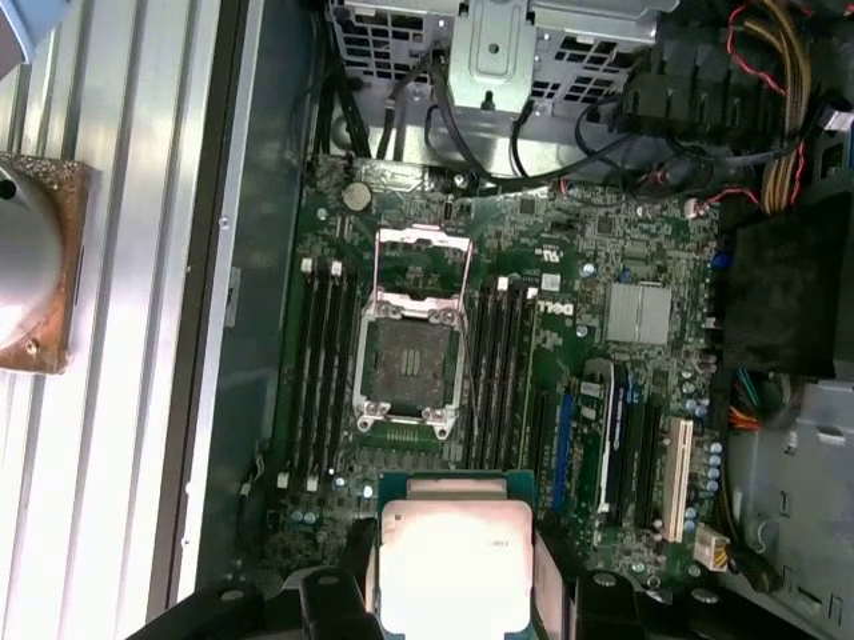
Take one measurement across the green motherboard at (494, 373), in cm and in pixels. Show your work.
Physical size ≈ 30.9 cm
Endpoints: (282, 363), (709, 384)
Size in pixels = sqrt((709 - 282)^2 + (384 - 363)^2) = 428 px
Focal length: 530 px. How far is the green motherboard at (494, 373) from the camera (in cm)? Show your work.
Distance = focal length * physical size / size in pixels = 530 * 30.9 / 428 = 38.3 cm
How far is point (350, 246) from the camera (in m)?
0.380
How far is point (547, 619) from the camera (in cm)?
12.7
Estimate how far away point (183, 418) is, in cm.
22.4
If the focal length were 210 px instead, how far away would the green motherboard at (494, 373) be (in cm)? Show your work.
Distance = focal length * physical size / size in pixels = 210 * 30.9 / 428 = 15.2 cm
